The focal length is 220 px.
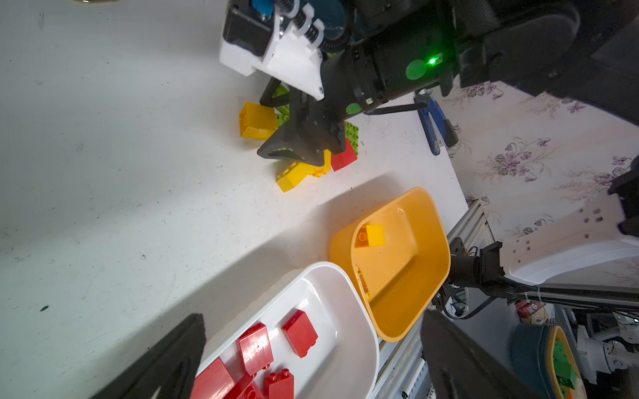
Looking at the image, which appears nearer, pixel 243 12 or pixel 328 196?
pixel 243 12

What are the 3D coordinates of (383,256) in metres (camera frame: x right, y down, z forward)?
(0.125, 0.104, 0.413)

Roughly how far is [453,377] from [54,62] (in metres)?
0.368

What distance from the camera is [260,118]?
11.39 inches

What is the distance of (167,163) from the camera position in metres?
0.248

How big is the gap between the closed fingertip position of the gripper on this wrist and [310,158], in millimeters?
177

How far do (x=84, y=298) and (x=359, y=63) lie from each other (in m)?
0.302

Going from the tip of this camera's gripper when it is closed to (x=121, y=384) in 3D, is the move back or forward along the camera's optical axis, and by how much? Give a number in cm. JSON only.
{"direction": "back", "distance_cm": 3.4}

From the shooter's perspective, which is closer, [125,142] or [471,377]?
[471,377]

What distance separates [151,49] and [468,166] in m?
0.819

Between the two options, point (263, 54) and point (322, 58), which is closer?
point (263, 54)

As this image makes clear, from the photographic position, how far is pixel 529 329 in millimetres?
641

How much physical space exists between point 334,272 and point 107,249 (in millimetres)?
230

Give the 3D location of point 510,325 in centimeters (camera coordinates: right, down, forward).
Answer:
(58.0, 35.6, 66.5)

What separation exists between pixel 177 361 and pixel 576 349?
1485 mm

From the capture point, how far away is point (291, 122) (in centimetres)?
21.4

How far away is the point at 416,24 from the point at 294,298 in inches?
11.69

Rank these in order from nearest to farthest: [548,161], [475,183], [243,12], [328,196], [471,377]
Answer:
[471,377] < [243,12] < [328,196] < [548,161] < [475,183]

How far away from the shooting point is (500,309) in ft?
2.124

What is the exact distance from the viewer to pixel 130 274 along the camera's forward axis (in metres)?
0.213

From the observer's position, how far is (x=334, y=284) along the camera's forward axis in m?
0.289

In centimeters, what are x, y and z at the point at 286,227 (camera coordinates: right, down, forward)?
(-4.0, 4.1, 31.5)

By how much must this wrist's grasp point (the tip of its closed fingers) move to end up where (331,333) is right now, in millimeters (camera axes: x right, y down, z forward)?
(24, 132, 226)

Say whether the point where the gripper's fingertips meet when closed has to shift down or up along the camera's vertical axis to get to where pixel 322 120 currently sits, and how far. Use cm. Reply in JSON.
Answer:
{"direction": "up", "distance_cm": 11.9}

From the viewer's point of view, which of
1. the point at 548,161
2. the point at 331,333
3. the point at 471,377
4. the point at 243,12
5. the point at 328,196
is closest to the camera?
the point at 471,377

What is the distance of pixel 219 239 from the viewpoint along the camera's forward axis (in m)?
0.263

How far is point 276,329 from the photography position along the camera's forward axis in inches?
10.95
